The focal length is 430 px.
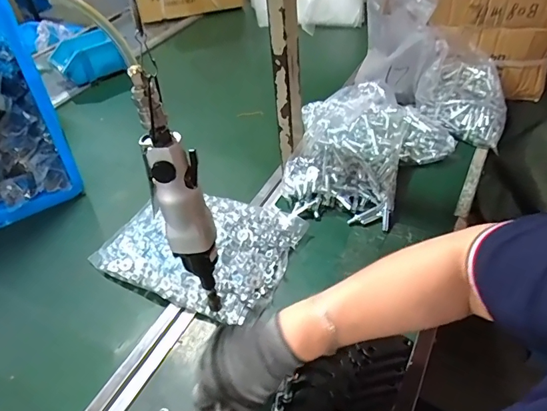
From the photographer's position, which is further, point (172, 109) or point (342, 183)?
point (172, 109)

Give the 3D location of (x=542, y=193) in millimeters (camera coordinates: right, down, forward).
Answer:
(661, -30, 1050)

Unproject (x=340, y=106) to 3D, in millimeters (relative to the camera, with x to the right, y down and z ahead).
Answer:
(124, -183, 791)

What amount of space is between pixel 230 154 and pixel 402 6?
44.0cm

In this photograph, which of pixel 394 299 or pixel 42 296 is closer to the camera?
pixel 394 299

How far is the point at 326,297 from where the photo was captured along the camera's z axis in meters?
0.429

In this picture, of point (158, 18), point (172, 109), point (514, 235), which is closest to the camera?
point (514, 235)

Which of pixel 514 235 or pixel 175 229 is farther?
pixel 175 229

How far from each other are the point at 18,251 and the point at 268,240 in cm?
40.6

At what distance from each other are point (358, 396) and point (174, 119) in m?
0.780

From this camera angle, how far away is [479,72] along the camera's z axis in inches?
31.84

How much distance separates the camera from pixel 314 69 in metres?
1.348

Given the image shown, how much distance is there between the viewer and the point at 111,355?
1.788ft

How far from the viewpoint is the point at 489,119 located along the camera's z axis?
0.776 metres

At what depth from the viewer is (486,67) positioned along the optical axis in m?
0.819

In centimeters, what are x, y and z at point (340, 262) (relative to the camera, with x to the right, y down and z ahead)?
(9.7, 8.3, 62.4)

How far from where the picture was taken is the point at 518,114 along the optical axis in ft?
3.578

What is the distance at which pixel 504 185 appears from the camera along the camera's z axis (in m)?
1.191

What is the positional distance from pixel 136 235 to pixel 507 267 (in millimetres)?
504

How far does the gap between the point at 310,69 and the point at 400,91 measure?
0.560 meters

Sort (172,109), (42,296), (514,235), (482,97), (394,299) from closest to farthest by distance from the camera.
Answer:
1. (514,235)
2. (394,299)
3. (42,296)
4. (482,97)
5. (172,109)

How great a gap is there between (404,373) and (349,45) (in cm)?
104.3

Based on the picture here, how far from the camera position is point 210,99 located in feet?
3.383
